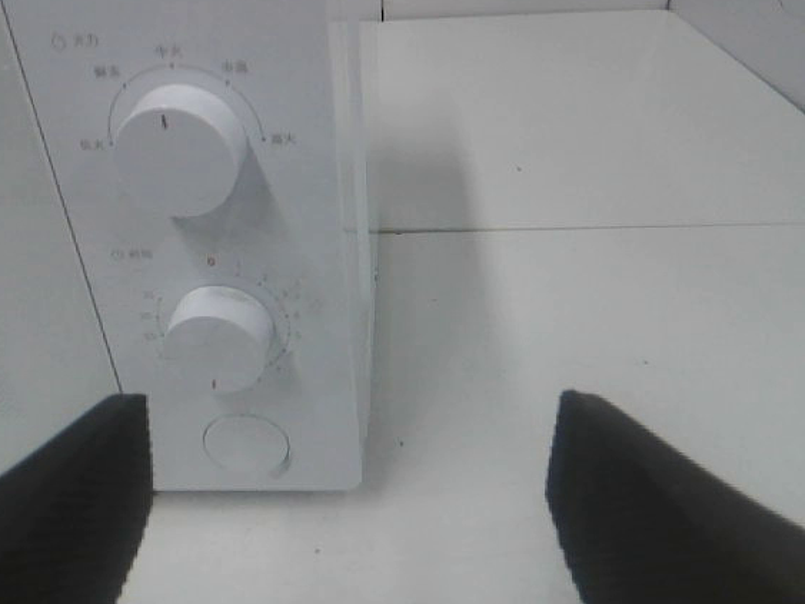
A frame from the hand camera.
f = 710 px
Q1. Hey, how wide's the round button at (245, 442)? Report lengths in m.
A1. 0.036 meters.

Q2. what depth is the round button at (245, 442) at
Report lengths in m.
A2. 0.299 meters.

